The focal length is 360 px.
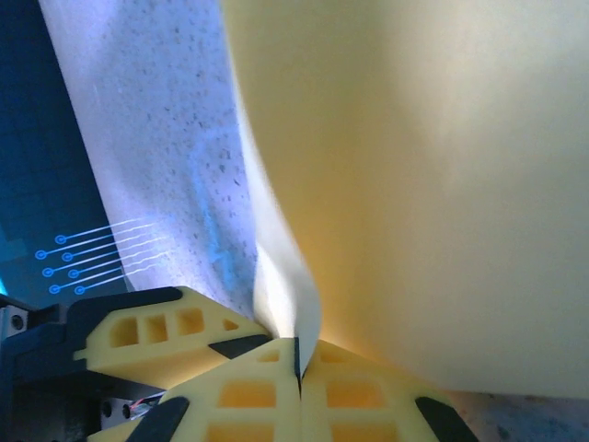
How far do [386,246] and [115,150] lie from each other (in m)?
0.354

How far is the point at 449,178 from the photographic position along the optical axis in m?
0.057

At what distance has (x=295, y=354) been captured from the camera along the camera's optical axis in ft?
0.261

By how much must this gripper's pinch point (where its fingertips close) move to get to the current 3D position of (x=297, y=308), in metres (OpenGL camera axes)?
(-0.001, 0.009, -0.018)

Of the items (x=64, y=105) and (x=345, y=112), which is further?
(x=64, y=105)

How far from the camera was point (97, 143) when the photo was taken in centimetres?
46.8

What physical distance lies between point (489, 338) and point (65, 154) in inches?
30.49

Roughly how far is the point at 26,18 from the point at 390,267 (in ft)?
2.611

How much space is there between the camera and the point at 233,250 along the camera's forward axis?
154mm

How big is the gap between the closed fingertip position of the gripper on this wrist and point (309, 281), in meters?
0.021

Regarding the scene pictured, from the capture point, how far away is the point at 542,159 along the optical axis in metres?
0.046

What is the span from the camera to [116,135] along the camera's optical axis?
0.325 meters

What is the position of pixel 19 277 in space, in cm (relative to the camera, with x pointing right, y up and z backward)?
(-51.6, -9.9, -66.6)

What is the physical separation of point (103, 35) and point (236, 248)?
0.667ft

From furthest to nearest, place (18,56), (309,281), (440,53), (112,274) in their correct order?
(112,274), (18,56), (309,281), (440,53)

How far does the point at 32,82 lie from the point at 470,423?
2.604ft

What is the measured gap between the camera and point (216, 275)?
0.186 metres

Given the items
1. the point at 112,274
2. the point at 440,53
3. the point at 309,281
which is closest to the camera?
the point at 440,53

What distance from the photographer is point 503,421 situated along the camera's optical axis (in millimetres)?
63

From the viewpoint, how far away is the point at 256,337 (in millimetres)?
135

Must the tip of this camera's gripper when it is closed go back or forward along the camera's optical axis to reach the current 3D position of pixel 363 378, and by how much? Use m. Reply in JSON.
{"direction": "back", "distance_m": 0.023}

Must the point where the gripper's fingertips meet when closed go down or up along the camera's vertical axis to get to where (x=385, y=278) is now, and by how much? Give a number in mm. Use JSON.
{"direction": "up", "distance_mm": 23}

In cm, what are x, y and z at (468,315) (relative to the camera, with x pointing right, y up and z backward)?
(3.0, -1.6, -6.3)

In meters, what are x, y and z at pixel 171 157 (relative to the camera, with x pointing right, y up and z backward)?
(-0.066, 0.036, -0.191)

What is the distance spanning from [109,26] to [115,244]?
0.597 metres

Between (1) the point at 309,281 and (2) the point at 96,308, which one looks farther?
(2) the point at 96,308

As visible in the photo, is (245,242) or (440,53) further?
(245,242)
